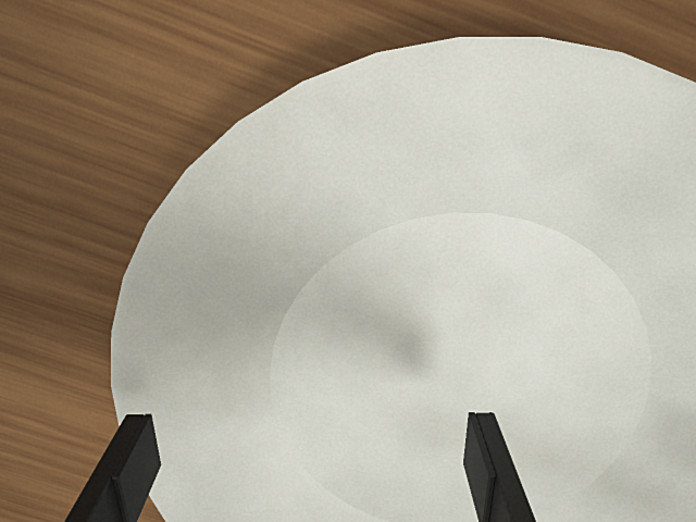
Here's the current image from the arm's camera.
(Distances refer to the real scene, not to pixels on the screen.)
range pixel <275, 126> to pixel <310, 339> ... 0.07 metres.
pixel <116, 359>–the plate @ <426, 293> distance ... 0.09 metres.
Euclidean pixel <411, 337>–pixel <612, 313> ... 0.06 metres.
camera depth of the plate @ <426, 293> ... 0.16 metres.
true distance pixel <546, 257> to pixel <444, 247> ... 0.03 metres.
